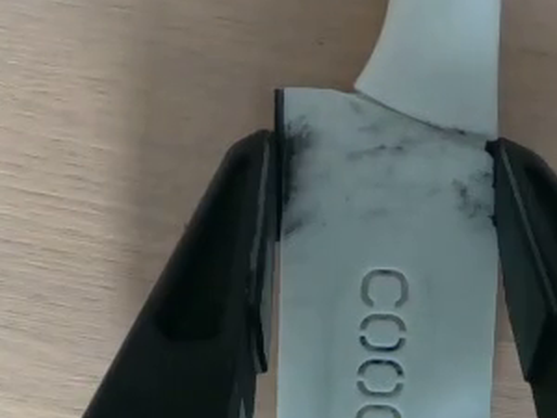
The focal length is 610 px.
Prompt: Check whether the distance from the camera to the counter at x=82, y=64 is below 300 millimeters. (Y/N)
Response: Y

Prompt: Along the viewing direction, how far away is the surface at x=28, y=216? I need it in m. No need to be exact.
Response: Depth: 0.15 meters.

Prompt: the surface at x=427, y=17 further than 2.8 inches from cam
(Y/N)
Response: Y

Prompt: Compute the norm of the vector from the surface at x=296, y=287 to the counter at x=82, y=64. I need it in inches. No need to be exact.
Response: Somewhere around 3 inches.

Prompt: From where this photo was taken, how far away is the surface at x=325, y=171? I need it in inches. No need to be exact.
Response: Depth: 5 inches.

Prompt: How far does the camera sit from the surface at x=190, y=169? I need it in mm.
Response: The depth is 147 millimeters.

